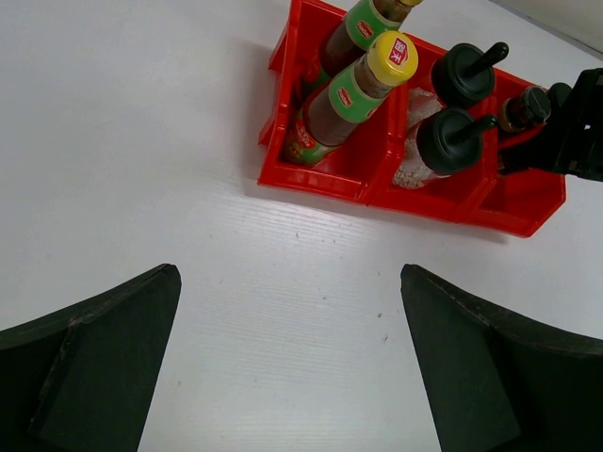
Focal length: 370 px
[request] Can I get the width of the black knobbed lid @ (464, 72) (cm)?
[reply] 6 centimeters
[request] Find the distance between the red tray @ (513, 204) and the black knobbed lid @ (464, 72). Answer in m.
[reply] 0.21 meters
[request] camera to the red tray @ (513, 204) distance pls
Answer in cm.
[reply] 49 centimeters
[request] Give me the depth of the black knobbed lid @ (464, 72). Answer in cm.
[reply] 36 centimeters
